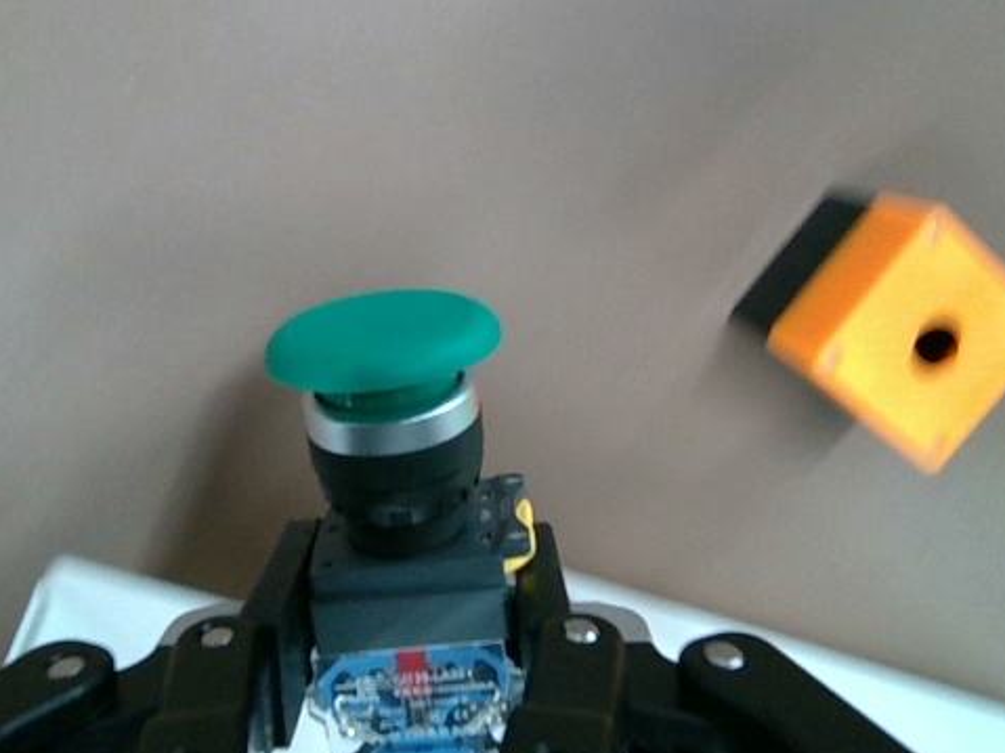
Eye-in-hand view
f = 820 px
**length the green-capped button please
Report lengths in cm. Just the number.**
3.9

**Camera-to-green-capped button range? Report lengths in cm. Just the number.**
13.2

